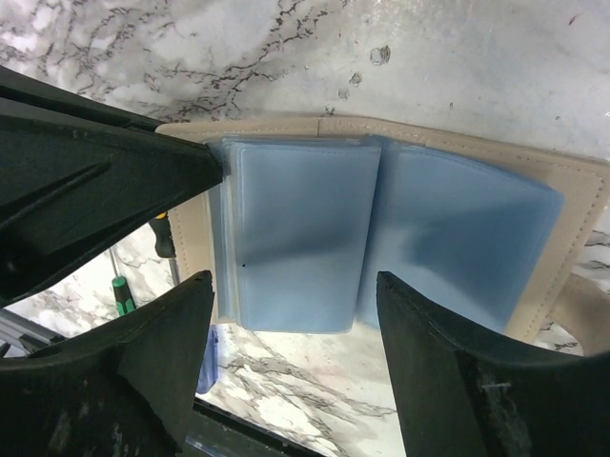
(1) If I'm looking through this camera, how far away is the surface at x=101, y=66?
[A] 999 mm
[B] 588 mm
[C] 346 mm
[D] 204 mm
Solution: [D]
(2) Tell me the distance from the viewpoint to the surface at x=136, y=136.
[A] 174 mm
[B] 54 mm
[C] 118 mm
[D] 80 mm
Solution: [C]
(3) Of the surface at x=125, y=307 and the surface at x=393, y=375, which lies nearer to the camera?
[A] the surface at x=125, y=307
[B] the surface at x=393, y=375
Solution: [B]
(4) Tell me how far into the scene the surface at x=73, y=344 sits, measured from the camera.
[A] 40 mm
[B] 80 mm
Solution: [B]
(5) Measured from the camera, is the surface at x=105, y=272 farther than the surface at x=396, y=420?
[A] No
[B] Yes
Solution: [B]
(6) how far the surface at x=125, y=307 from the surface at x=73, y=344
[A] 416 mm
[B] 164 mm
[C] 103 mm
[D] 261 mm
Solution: [D]
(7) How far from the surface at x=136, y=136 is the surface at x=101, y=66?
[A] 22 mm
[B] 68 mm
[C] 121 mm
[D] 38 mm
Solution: [C]
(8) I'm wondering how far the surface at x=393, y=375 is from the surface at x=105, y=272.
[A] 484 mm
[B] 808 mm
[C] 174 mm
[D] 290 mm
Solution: [D]
